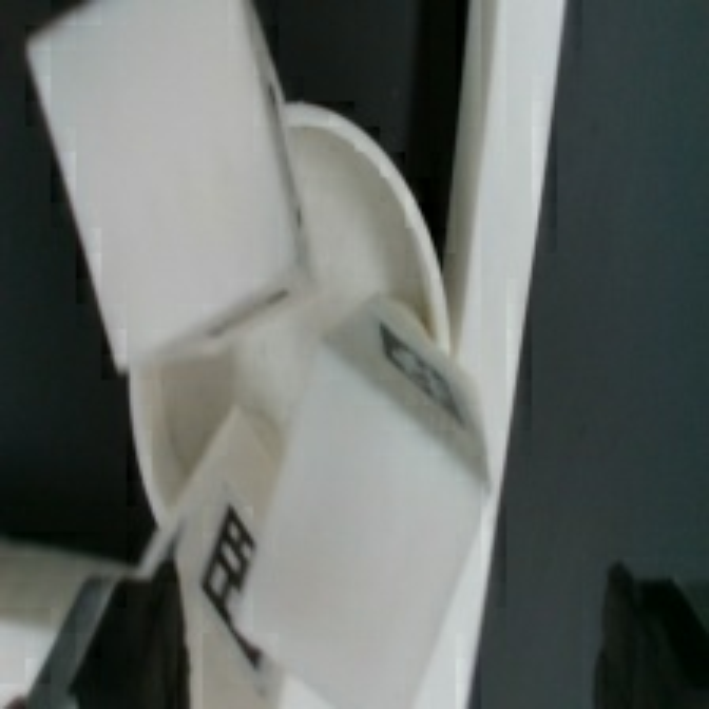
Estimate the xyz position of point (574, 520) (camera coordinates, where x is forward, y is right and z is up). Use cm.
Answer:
(21.0, 9.0, -4.1)

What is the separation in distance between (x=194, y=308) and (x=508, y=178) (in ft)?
0.34

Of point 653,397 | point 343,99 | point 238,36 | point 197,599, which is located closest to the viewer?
point 238,36

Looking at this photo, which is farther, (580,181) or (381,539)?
(580,181)

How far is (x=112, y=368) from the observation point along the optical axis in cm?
18.5

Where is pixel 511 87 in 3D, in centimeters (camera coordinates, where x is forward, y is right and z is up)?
(15.4, 4.7, 4.5)

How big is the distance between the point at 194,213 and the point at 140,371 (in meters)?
0.08

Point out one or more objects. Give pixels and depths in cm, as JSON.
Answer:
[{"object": "tagged leg", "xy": [333, 476], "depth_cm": 9.0}, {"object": "seat", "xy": [365, 223], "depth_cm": 17.4}]

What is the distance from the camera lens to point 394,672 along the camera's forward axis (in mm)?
99

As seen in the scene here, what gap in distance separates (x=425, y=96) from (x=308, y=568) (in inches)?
4.74

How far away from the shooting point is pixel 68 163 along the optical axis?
0.288 feet

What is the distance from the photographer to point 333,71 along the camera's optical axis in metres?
0.18

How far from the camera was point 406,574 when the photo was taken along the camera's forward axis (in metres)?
0.09

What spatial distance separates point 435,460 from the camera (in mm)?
90

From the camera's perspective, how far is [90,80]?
0.283 feet

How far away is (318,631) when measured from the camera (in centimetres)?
9.5

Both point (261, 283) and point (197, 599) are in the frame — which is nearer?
point (261, 283)
